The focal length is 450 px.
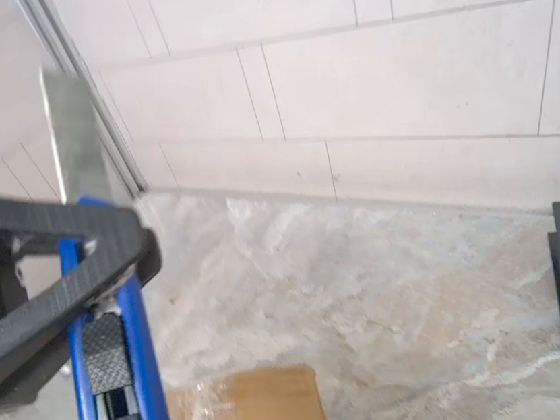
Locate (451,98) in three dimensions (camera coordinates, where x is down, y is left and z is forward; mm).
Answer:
(-103, -178, 526)

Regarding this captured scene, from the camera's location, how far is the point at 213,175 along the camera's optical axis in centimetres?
77.2

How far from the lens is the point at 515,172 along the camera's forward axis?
537mm

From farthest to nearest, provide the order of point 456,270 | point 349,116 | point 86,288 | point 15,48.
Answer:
1. point 15,48
2. point 349,116
3. point 456,270
4. point 86,288

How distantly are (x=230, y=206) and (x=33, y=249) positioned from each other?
556mm

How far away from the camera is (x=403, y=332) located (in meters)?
0.443

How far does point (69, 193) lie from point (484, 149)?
0.488 meters

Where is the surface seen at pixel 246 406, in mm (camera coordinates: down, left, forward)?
(103, 19, 240)

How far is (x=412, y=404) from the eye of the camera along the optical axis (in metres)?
0.382

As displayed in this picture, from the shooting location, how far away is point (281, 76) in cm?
60.5

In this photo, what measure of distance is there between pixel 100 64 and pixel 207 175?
0.228m

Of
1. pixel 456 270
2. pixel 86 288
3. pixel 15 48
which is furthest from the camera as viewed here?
pixel 15 48

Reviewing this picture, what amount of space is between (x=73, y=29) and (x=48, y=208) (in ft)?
2.233

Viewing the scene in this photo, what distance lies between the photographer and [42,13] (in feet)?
2.302

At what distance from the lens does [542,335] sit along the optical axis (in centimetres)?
40.5

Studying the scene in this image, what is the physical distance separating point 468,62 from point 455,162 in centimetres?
10.6

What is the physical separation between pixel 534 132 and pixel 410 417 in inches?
12.03

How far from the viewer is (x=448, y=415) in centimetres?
36.8

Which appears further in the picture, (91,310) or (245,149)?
(245,149)

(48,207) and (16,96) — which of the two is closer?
(48,207)

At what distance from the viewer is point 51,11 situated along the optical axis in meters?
0.710

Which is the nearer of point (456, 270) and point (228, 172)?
point (456, 270)

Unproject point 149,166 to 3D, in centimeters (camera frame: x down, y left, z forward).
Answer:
(-6.7, 24.4, 84.1)
